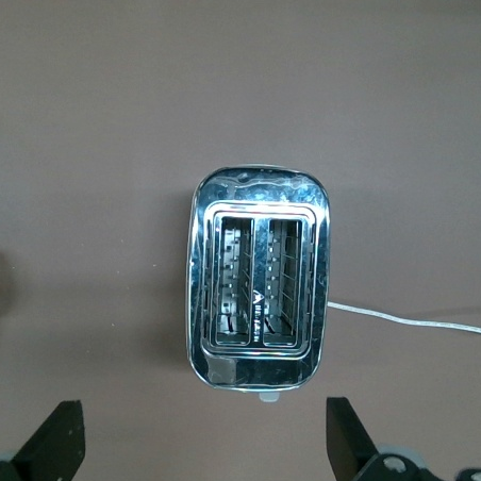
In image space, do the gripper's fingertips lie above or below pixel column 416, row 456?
above
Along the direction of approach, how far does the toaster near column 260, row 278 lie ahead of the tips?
about 28.7 cm
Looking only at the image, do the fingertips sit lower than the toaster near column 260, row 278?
yes
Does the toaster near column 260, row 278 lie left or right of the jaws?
right
